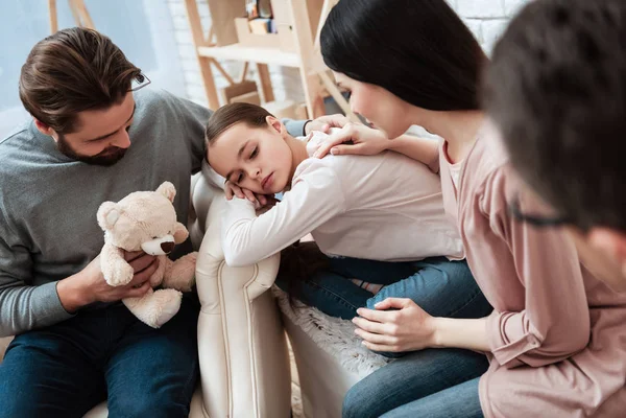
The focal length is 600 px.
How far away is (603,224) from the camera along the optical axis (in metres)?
0.40

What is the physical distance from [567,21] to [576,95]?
0.05m

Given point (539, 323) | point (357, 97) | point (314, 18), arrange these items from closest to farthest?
point (539, 323)
point (357, 97)
point (314, 18)

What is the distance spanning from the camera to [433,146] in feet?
3.93

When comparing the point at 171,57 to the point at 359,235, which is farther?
the point at 171,57

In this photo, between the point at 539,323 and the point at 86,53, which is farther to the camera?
the point at 86,53

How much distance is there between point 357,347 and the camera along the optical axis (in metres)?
1.18

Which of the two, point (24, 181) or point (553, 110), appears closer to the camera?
point (553, 110)

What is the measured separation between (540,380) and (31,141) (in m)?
1.11

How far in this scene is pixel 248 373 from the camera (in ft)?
4.02

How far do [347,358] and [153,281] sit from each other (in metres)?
0.45

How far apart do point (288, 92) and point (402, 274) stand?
6.09 feet

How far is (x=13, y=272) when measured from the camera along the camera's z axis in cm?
126

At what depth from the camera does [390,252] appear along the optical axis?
3.88ft

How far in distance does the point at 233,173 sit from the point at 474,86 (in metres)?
0.58

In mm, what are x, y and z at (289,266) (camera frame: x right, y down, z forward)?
(-53, 132, 1354)

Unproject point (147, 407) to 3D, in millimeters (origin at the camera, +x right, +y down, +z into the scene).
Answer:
(-308, 368, 1107)

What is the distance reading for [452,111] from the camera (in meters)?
0.95

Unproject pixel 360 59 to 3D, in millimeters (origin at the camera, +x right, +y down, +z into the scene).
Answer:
(73, -231, 918)

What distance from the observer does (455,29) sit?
35.2 inches

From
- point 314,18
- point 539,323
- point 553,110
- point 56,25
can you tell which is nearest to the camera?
point 553,110

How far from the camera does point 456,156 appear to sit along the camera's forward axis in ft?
3.27

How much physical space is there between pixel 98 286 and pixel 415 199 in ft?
2.16
